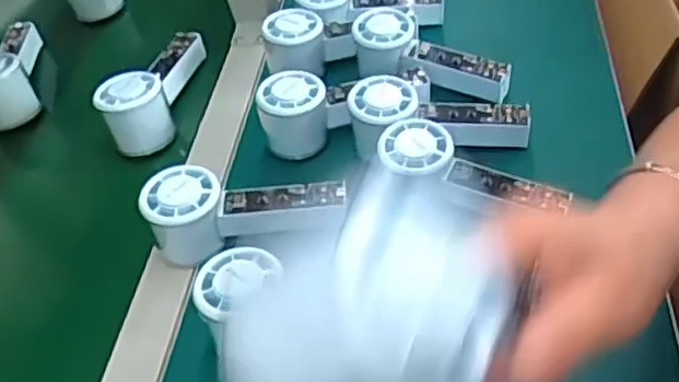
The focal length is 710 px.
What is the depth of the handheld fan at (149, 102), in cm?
69.4
